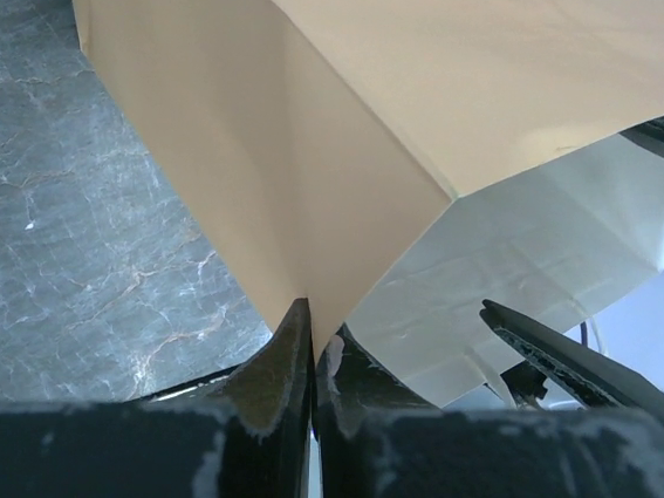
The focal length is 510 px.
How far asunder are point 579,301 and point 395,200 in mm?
174

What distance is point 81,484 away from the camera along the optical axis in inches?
1.17

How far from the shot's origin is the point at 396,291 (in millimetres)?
214

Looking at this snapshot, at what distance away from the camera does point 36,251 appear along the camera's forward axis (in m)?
0.312

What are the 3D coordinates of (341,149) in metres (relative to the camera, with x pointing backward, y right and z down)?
(-0.097, 0.002, -0.019)

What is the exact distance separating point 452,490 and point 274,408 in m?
0.044

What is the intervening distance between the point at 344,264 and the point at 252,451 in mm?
65

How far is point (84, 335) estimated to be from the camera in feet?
1.163

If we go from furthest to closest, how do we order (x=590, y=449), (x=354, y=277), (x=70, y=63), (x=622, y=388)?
(x=70, y=63)
(x=622, y=388)
(x=354, y=277)
(x=590, y=449)

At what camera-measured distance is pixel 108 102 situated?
303mm

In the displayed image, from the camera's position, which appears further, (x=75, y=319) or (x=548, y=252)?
(x=75, y=319)

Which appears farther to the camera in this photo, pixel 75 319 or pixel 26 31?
pixel 75 319

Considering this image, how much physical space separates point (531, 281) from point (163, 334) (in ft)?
0.923

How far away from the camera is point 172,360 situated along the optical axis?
1.345ft

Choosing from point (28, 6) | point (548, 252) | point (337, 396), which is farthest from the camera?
point (28, 6)

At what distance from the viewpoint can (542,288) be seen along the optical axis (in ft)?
0.755

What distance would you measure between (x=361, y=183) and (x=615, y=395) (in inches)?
3.64

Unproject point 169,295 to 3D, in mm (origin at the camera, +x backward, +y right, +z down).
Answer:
(-384, -125, 36)

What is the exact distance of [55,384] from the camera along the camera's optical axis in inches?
14.00

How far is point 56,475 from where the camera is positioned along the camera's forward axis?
30mm

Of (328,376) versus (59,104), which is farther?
(59,104)

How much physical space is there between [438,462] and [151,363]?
40.5cm

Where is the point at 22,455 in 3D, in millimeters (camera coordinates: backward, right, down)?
(-31, -19, 13)
